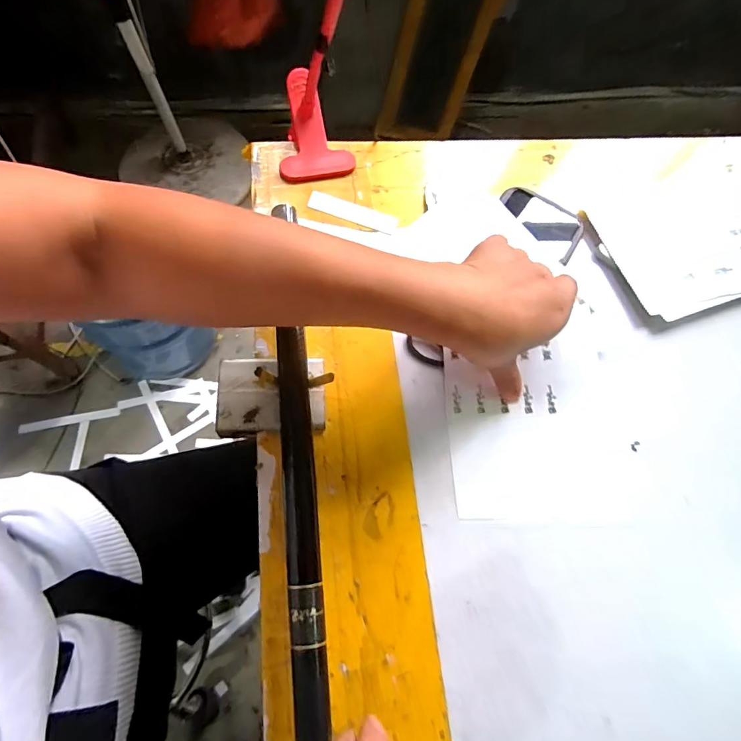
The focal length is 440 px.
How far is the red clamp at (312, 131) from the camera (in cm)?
42.8
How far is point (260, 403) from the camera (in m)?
0.310
